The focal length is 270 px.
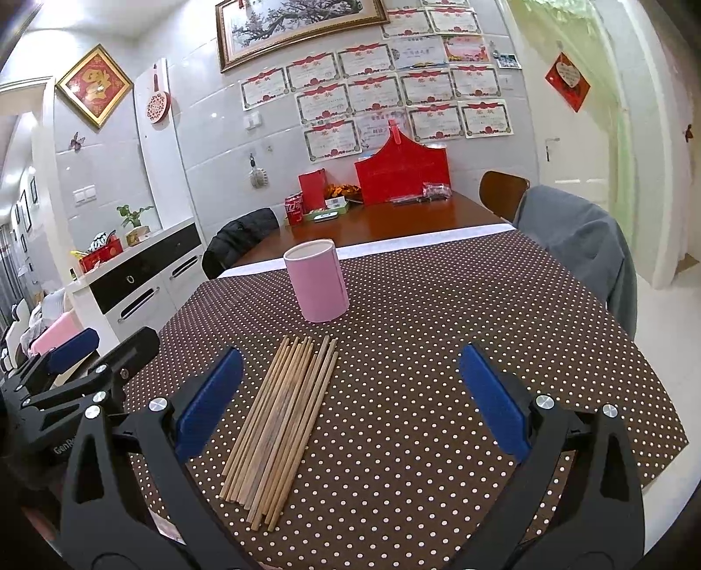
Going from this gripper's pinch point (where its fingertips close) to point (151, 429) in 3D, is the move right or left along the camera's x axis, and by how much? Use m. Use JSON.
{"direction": "left", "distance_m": 0.057}

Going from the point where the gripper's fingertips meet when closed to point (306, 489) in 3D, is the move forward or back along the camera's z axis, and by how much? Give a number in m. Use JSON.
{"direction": "forward", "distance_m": 0.040}

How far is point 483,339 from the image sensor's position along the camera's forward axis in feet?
0.97

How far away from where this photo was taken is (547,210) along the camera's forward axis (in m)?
0.56

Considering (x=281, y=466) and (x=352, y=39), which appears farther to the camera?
(x=352, y=39)

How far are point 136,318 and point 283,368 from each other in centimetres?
113.7

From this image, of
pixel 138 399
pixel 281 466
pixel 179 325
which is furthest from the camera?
pixel 179 325

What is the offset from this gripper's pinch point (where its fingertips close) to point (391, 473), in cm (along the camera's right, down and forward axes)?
(3.0, 12.9, 4.3)

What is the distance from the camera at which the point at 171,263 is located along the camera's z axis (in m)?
1.27

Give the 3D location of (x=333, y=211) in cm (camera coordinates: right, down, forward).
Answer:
(-8.1, -25.1, 113.8)

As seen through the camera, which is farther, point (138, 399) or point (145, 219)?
point (145, 219)

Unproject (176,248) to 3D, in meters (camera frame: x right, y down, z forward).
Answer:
(-1.009, -0.122, 1.317)

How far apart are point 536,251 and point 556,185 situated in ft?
4.21

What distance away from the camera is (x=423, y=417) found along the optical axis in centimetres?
22.0

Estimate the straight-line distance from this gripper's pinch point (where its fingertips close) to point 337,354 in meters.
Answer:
0.21

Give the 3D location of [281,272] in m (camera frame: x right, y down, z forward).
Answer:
(-0.170, 0.007, 0.638)

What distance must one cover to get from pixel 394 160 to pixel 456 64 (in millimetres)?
685

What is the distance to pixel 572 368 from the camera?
0.20 metres

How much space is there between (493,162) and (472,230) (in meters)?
0.88

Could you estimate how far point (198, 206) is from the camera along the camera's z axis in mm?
1487

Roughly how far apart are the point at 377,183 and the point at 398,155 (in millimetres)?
159

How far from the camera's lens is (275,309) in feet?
1.57

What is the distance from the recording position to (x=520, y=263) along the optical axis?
425mm

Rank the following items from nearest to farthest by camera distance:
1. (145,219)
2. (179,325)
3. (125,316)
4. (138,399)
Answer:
1. (138,399)
2. (179,325)
3. (125,316)
4. (145,219)

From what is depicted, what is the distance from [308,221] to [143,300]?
91.5 centimetres

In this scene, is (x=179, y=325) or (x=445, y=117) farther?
(x=445, y=117)

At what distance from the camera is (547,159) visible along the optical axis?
115.6cm
